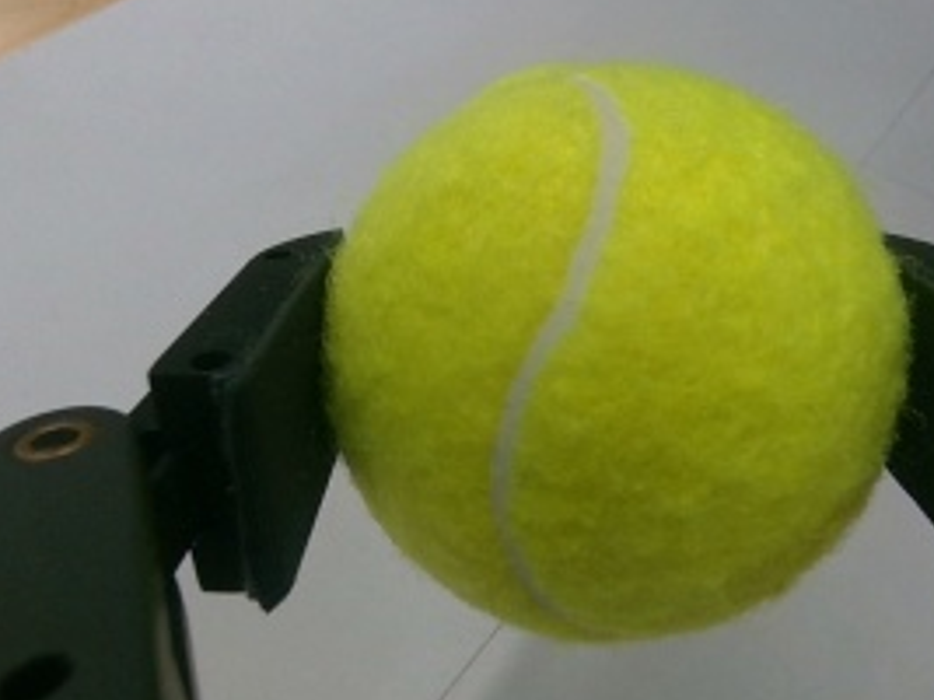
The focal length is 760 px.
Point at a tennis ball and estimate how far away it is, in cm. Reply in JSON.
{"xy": [617, 316], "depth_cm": 7.3}
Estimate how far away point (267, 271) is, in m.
0.097
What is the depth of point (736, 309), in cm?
7.4
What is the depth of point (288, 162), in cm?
26.5
